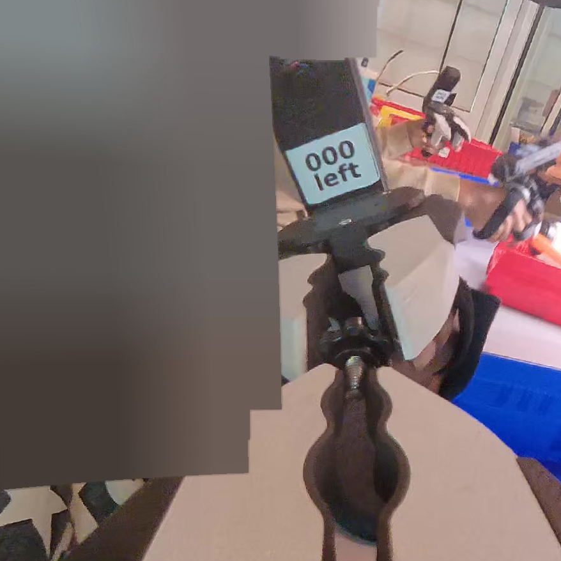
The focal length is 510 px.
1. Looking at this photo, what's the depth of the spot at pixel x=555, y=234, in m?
0.968 m
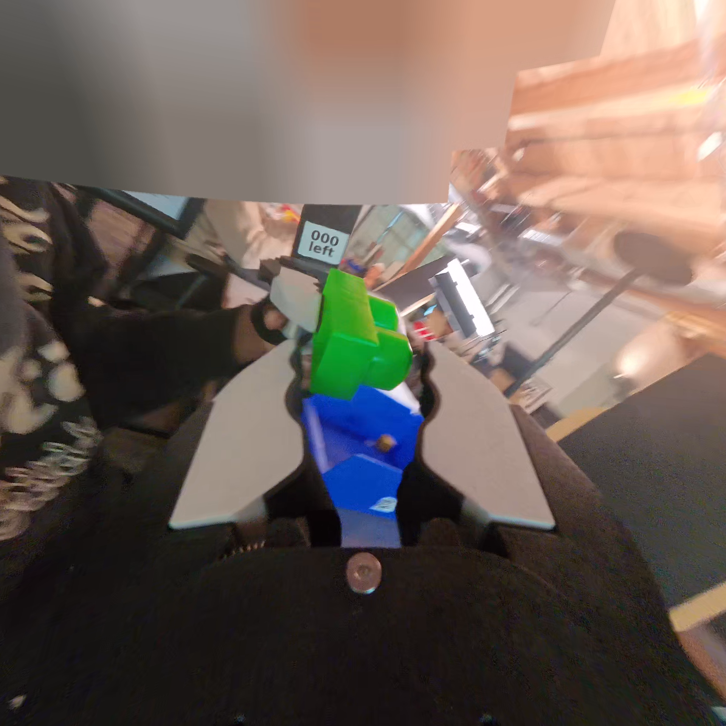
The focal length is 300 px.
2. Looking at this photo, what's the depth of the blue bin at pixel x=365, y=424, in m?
0.617 m
